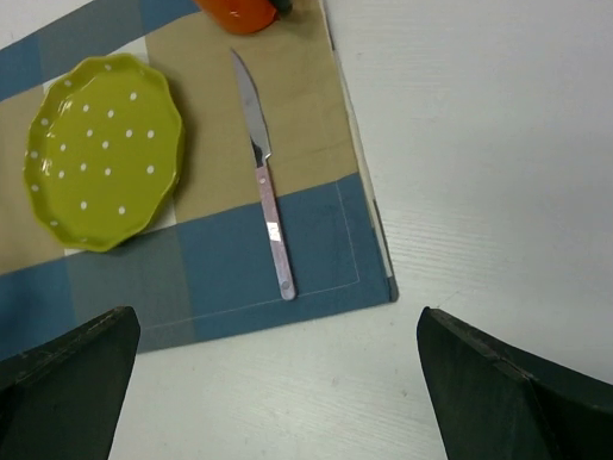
Input: what's the real distance the point at <333, 269> to the point at <132, 200>
Report lengths in inches. Number only.
Output: 8.1
Input: what's the real distance the point at <366, 335> to the point at <183, 331>
Report lengths in inches. Number only.
Output: 6.4
Input: what's the real distance the point at <612, 346> to the point at <593, 29>
Report lengths in inches. Number only.
Output: 8.5
Input: How far does the camera sit from the point at <132, 200>? Report lengths in inches. Number only.
Output: 17.2
Input: what depth is the point at <333, 269> at
Report lengths in inches. Number only.
Output: 14.7
Input: how about the point at <104, 396>, is it farther than 2.5 inches from the camera
Output: Yes
